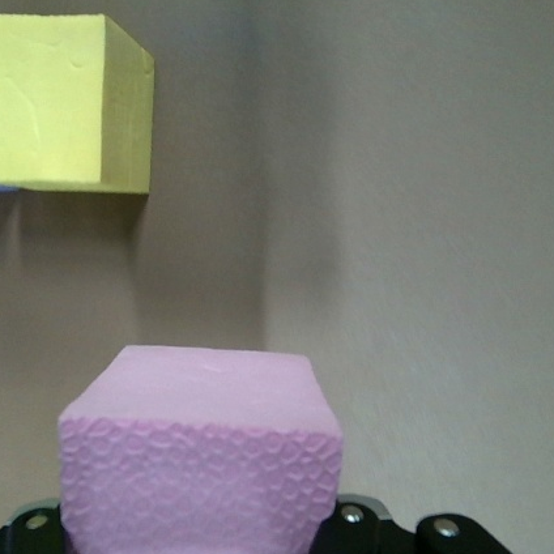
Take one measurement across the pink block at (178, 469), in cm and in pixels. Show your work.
Actual size ~ 5.8 cm
Opposite edges: (62, 469), (339, 469)
Size in pixels = 339 - 62 = 277 px
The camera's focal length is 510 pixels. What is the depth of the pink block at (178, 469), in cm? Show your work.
Distance = focal length * actual size / size in pixels = 510 * 5.8 / 277 = 10.7 cm
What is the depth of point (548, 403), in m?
0.23
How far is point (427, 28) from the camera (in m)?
0.23
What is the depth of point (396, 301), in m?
0.24
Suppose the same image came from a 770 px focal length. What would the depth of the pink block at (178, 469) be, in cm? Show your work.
Distance = focal length * actual size / size in pixels = 770 * 5.8 / 277 = 16.1 cm
